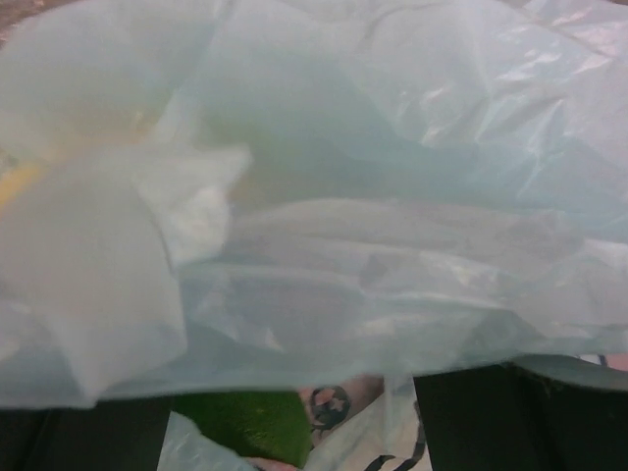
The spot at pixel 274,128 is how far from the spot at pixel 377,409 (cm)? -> 16.3
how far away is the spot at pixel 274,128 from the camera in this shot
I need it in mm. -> 146
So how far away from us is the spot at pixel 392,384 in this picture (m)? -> 0.231
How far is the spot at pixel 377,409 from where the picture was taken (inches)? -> 9.1
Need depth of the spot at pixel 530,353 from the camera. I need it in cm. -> 8.5
